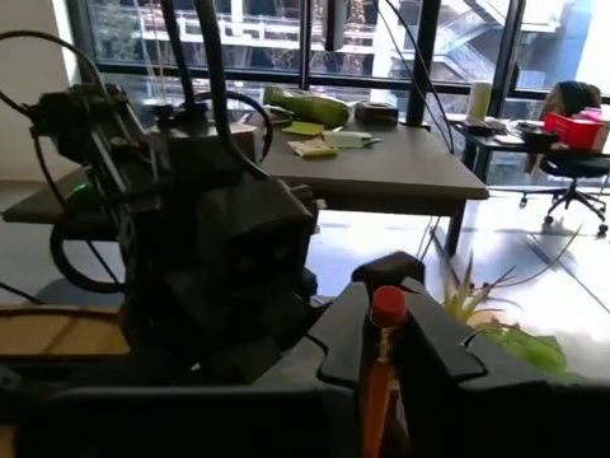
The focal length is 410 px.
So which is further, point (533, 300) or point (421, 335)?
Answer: point (533, 300)
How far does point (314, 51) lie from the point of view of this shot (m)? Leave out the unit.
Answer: 3.1
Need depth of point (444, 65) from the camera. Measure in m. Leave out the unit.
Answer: 3.1
